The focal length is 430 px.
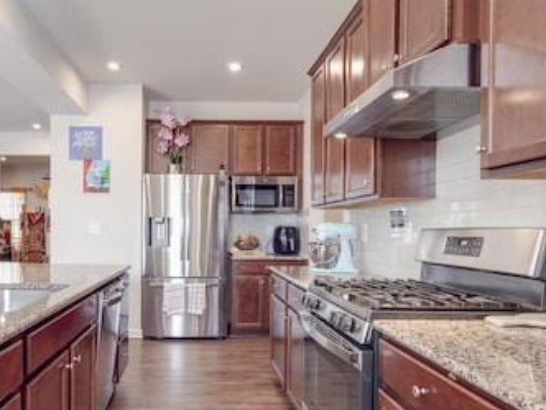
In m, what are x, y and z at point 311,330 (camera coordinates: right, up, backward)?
(0.15, -0.56, -1.95)

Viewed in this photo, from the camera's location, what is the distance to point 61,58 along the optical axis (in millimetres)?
3316

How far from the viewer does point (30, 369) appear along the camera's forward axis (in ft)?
3.88

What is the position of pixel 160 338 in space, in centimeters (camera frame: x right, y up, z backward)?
(-116, -136, -415)

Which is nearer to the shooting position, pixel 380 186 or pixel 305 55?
pixel 380 186

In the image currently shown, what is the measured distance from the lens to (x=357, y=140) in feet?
8.66

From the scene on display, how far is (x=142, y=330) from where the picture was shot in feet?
13.6

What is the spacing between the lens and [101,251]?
414 centimetres

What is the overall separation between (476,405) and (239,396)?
2.19 meters

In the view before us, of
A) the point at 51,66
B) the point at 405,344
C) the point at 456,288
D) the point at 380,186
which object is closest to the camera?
the point at 405,344

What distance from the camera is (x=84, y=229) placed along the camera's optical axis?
411cm

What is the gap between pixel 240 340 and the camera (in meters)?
4.32

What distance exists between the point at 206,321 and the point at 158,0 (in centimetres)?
287

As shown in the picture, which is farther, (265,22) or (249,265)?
(249,265)

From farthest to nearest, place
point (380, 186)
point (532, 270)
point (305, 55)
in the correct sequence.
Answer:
point (305, 55)
point (380, 186)
point (532, 270)

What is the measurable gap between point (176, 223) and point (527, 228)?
10.3 feet

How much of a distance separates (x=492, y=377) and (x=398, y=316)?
551 mm

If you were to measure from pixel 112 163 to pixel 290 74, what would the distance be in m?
1.92

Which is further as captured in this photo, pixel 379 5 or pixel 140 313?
pixel 140 313

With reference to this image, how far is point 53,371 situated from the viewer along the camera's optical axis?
1.37 metres

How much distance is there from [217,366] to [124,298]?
1116 mm

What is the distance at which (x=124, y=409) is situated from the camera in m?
2.47

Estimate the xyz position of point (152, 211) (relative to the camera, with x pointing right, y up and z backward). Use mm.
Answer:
(-1240, -76, -4205)
